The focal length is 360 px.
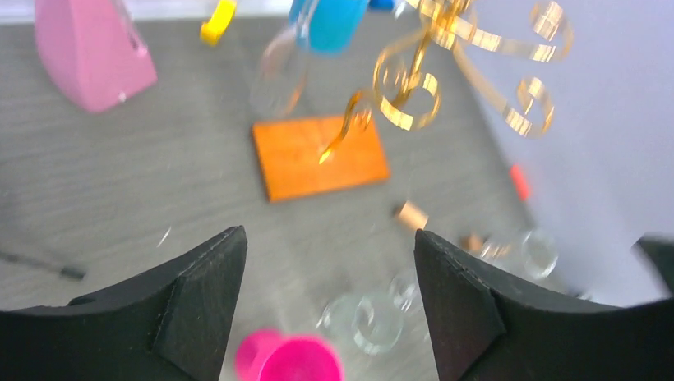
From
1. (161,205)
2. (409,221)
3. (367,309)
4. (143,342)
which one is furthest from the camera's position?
(409,221)

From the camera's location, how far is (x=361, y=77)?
2.188 feet

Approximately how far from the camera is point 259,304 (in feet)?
1.58

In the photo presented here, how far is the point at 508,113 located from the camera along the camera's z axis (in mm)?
754

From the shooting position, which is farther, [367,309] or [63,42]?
[367,309]

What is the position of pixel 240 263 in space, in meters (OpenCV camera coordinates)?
(-0.039, 0.030, 0.143)

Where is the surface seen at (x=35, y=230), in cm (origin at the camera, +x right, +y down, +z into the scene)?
(-34.9, 4.6, 40.6)

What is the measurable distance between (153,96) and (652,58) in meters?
0.76

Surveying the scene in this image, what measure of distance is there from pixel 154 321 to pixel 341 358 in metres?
0.48

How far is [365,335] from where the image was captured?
0.53m

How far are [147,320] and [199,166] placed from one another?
46.1 cm

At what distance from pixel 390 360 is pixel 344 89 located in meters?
0.46

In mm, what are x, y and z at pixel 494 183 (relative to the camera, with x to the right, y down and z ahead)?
(324, -14, 730)

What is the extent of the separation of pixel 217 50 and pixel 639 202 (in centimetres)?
75.9

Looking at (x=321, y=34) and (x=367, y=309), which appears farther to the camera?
(x=367, y=309)

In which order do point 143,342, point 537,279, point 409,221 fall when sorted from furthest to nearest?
point 537,279
point 409,221
point 143,342

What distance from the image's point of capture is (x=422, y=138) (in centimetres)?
68.5

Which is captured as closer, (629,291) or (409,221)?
(409,221)

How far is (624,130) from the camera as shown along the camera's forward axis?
23.74 inches

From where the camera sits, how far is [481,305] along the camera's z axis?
0.08 meters

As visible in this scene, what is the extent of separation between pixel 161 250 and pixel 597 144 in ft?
2.44

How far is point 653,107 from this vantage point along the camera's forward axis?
56.4 cm

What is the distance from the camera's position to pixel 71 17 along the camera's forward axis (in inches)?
13.64
